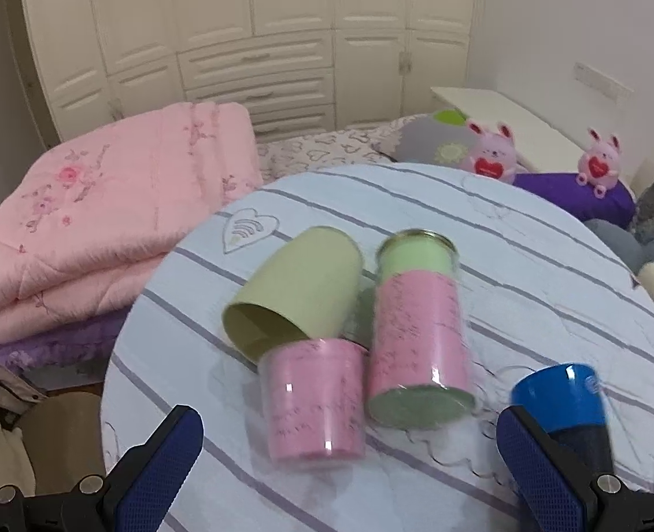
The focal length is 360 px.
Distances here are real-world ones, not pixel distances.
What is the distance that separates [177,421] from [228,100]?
76.50 inches

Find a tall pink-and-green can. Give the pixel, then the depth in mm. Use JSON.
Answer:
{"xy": [422, 339], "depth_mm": 198}

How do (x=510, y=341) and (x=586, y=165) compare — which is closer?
(x=510, y=341)

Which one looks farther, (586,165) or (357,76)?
(357,76)

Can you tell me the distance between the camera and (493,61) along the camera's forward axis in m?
1.516

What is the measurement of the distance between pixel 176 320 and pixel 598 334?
0.389 m

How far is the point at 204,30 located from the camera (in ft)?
4.670

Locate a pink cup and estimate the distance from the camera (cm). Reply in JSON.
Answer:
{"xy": [315, 408], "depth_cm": 17.9}

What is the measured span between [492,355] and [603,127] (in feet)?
4.205

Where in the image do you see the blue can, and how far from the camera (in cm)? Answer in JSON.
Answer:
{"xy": [566, 397], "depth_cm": 16.3}

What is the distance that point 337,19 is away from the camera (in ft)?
4.988

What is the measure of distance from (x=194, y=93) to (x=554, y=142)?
1.703m

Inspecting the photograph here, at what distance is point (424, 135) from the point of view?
1.237 meters

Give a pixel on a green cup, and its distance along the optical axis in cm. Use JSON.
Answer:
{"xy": [295, 293], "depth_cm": 22.1}

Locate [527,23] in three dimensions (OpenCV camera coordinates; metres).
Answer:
(0.879, -1.155, 1.166)

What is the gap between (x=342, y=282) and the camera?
0.819ft

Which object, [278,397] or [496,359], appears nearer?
[278,397]

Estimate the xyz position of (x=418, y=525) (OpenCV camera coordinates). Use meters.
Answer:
(0.055, 0.156, 0.169)

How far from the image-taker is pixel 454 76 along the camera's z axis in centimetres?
182.2

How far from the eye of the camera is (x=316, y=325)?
0.697ft

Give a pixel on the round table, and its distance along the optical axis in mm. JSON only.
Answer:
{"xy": [558, 284], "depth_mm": 303}

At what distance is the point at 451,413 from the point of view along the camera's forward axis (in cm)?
19.5
